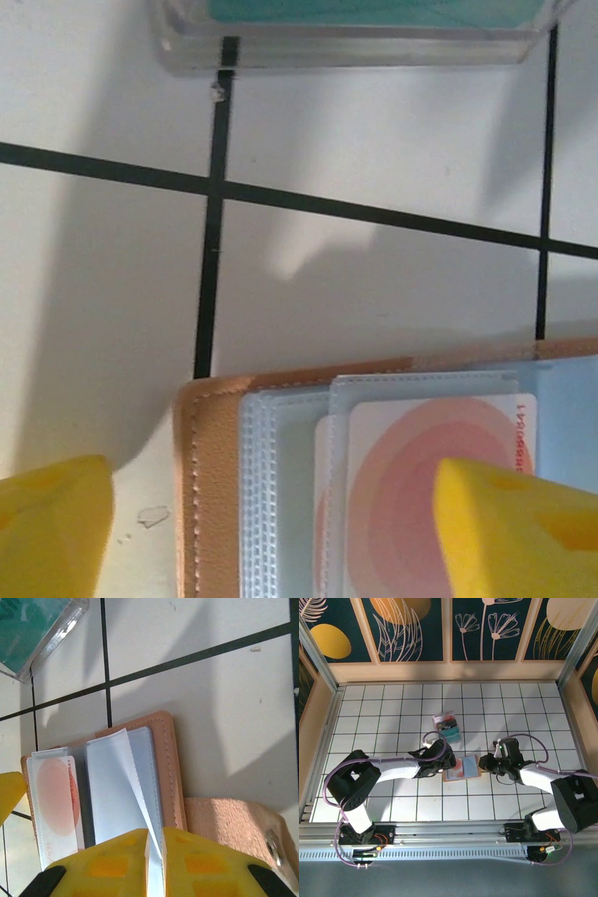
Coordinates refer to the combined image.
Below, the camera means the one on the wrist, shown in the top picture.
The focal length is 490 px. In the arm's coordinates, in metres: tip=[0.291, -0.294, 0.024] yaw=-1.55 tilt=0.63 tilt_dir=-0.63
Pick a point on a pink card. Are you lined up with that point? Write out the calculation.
Pink card: pixel (397, 474)
Where the gripper would land if lowered vertically: (242, 458)
Error right in the image ≈ 0.032 m
Error up in the image ≈ -0.004 m
Image right, in the arm's axes = (cos(yaw), sin(yaw)) = (cos(-1.55), sin(-1.55)) = (0.021, -1.000)
Image up, in the arm's axes = (-sin(yaw), cos(yaw)) = (1.000, 0.021)
Move = error right × image right + error up × image up = 0.032 × (0.021, -1.000) + (-0.004) × (1.000, 0.021) = (-0.003, -0.032) m
Goal = tip + move = (0.291, -0.294) + (-0.003, -0.032) = (0.288, -0.326) m
Length of the move = √((-0.003)² + (-0.032)²) = 0.032 m
Lined up (within 0.02 m)? 0.032 ≥ 0.02, so no
